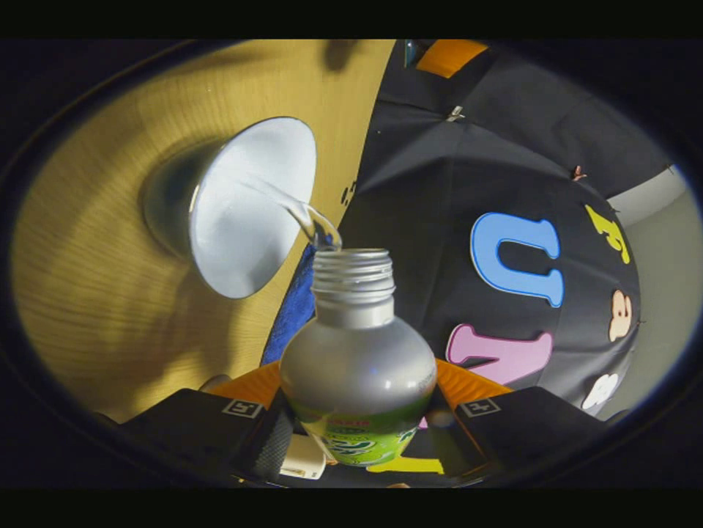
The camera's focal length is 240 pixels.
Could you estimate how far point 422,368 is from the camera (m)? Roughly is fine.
0.08m
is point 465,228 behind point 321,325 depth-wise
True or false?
true
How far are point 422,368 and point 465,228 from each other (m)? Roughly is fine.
0.54m
